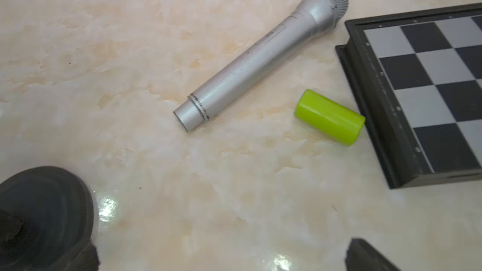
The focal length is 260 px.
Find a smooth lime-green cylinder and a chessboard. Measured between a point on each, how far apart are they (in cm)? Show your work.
Smooth lime-green cylinder: at (324, 114), depth ≈ 25.1 cm
Chessboard: at (475, 82), depth ≈ 24.3 cm
Difference across the image ≈ 14.3 cm
Depth difference = 25.1 − 24.3 = 0.8 cm
Distance = √(difference across the image² + depth difference²) = √(14.3² + 0.8²) = 14.3 cm
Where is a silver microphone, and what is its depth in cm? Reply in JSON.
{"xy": [319, 13], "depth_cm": 29.5}
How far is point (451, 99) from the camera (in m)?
0.24
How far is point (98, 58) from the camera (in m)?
0.34
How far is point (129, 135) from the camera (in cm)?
28.3
